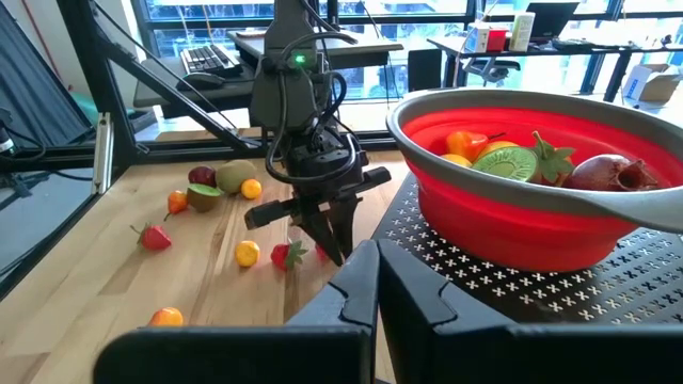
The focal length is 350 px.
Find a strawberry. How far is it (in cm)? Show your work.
Position in the image: (155, 241)
Endpoints: (146, 223), (157, 249)
Size in the image = sqrt((157 - 146)^2 + (249 - 223)^2) = 28 px
Physical size ≈ 3.8 cm
Depth = focal length * physical size / size in the image = 350 * 3.8 / 28 = 47.5 cm
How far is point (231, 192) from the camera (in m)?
0.573
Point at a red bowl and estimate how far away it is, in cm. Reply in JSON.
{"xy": [544, 239], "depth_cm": 19.1}
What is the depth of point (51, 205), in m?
0.589
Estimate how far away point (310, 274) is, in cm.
41.9
